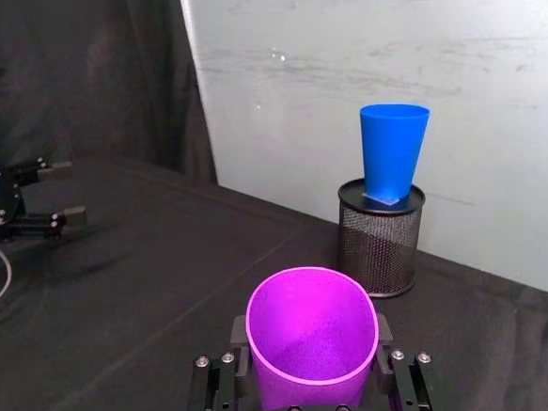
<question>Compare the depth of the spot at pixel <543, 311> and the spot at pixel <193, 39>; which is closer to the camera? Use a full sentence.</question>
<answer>Out of the spot at pixel <543, 311> and the spot at pixel <193, 39>, closest to the camera is the spot at pixel <543, 311>.</answer>
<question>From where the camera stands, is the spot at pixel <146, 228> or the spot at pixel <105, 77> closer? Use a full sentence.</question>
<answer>Of the spot at pixel <146, 228> and the spot at pixel <105, 77>, the one in front from the camera's view is the spot at pixel <146, 228>.</answer>
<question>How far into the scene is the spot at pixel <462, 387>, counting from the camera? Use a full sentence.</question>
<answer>The camera is separated from the spot at pixel <462, 387> by 27.4 cm.</answer>
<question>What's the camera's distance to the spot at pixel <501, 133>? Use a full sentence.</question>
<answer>The spot at pixel <501, 133> is at a depth of 56.7 cm.</answer>
